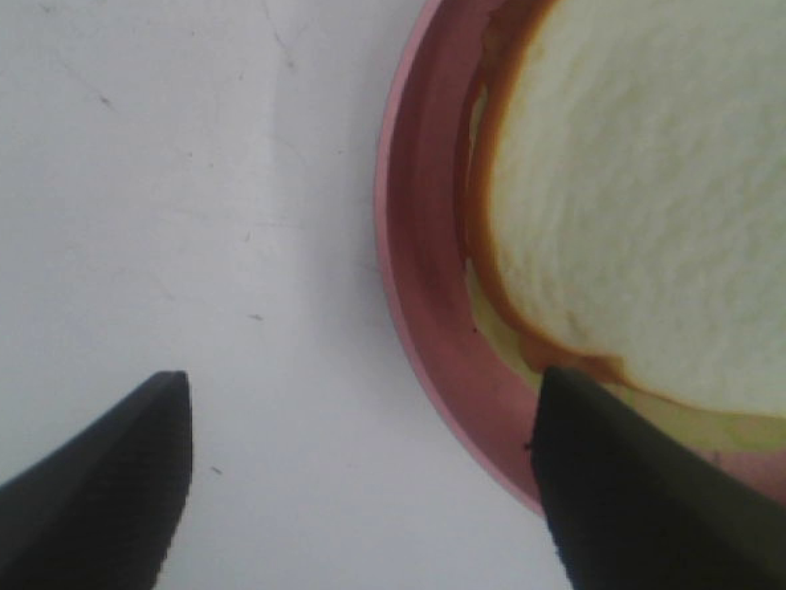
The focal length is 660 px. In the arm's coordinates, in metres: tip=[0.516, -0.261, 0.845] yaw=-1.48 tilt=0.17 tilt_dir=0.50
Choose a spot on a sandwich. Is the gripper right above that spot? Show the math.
Sandwich: pixel (654, 179)
Going straight down, the gripper lands at: (375, 281)
Offset right in the picture ≈ 0.064 m
Offset up in the picture ≈ 0.040 m
Picture right, in the arm's axes = (cos(yaw), sin(yaw)) = (cos(-1.48), sin(-1.48)) = (0.091, -0.996)
Picture up, in the arm's axes = (-sin(yaw), cos(yaw)) = (0.996, 0.091)
Move = offset right × picture right + offset up × picture up = 0.064 × (0.091, -0.996) + 0.040 × (0.996, 0.091) = (0.046, -0.060) m
Target = tip + move = (0.516, -0.261) + (0.046, -0.060) = (0.562, -0.321) m
Length of the move = √(0.046² + (-0.060)²) = 0.076 m
Lined up (within 0.02 m)? 0.076 ≥ 0.02, so no
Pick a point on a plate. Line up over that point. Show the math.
Plate: pixel (420, 285)
Going straight down, the gripper lands at: (375, 281)
Offset right in the picture ≈ 0.013 m
Offset up in the picture ≈ 0.004 m
Picture right, in the arm's axes = (cos(yaw), sin(yaw)) = (cos(-1.48), sin(-1.48)) = (0.091, -0.996)
Picture up, in the arm's axes = (-sin(yaw), cos(yaw)) = (0.996, 0.091)
Move = offset right × picture right + offset up × picture up = 0.013 × (0.091, -0.996) + 0.004 × (0.996, 0.091) = (0.005, -0.013) m
Target = tip + move = (0.516, -0.261) + (0.005, -0.013) = (0.521, -0.274) m
Length of the move = √(0.005² + (-0.013)²) = 0.014 m
Lined up to begin with (within 0.02 m)? 0.014 < 0.02, so yes
